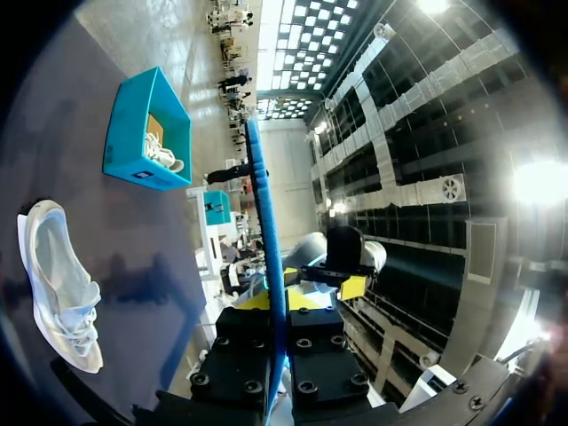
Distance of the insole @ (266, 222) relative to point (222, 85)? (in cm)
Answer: Approx. 860.7 centimeters.
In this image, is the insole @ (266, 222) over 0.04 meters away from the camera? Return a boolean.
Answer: True
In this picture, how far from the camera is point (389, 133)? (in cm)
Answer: Approx. 493.5 centimeters.
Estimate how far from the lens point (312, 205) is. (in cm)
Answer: Approx. 869.7 centimeters.
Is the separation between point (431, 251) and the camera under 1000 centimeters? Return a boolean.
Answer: True
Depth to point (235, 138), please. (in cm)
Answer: Approx. 840.8 centimeters.
